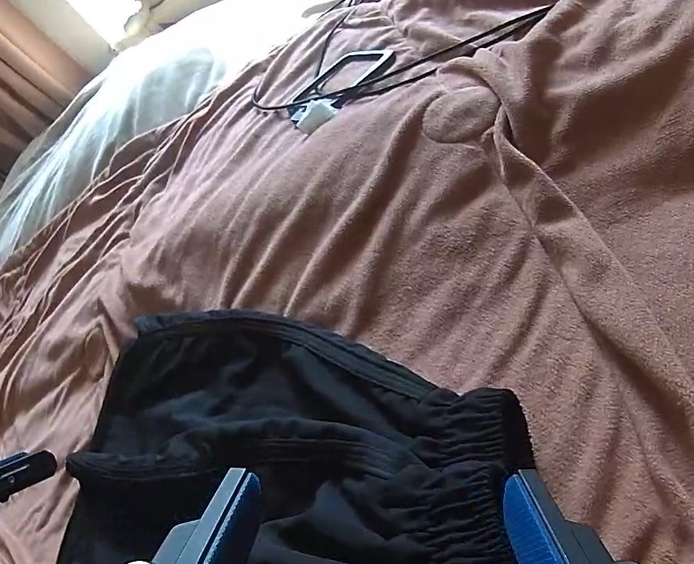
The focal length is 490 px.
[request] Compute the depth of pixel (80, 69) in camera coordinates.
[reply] about 1393 mm
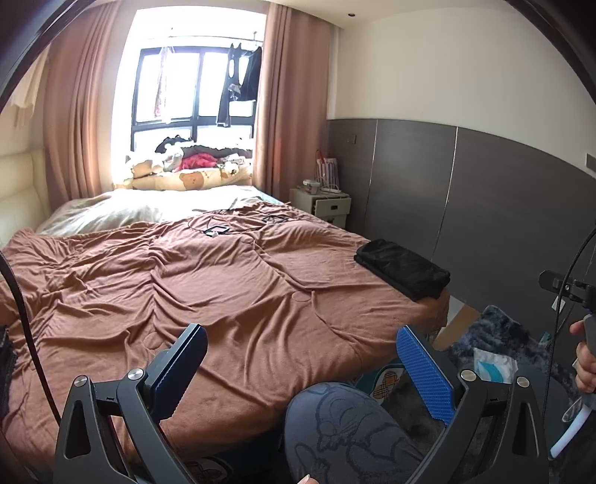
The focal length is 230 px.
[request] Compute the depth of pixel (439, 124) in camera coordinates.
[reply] about 1160 mm
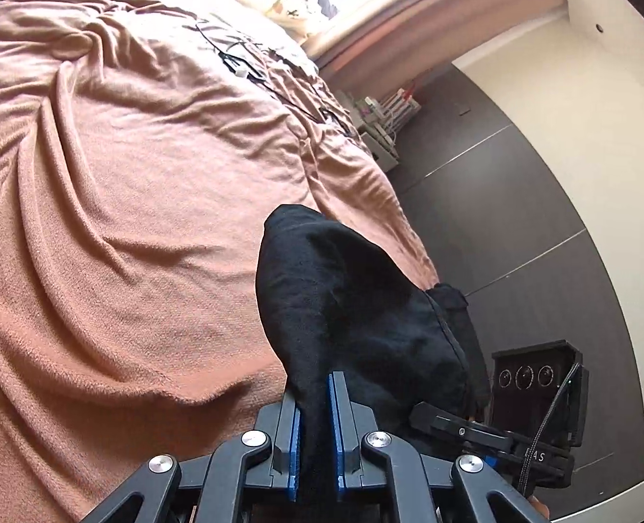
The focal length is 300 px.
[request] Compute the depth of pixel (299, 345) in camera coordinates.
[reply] about 115 mm
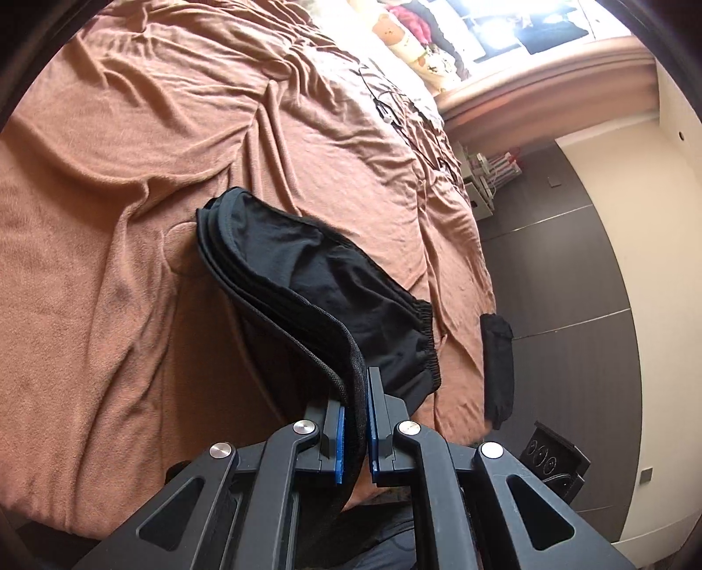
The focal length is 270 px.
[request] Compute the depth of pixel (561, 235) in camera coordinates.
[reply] about 1298 mm
